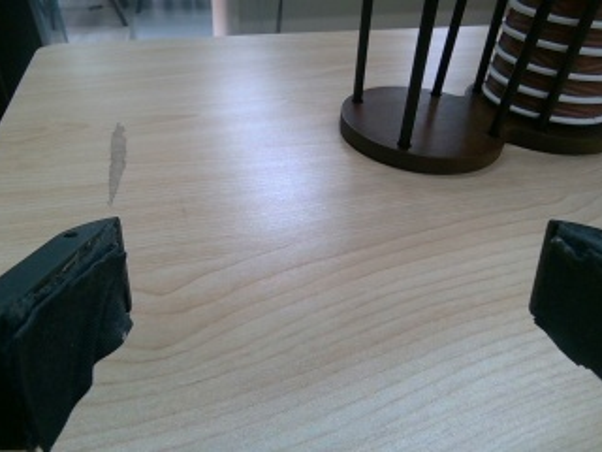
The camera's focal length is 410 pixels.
From the viewpoint of this photo, the spot at pixel column 461, row 260 is 0.187 m away.
As far as I can tell, the spot at pixel column 320, row 341 is 0.149 m from the camera.
As far as I can tell, the spot at pixel column 538, row 420 is 0.131 m from the camera.
The camera sees the spot at pixel column 529, row 42 at a depth of 0.235 m.
Depth comparison of the spot at pixel column 104, row 49 and the spot at pixel column 27, row 164: the farther is the spot at pixel column 104, row 49.
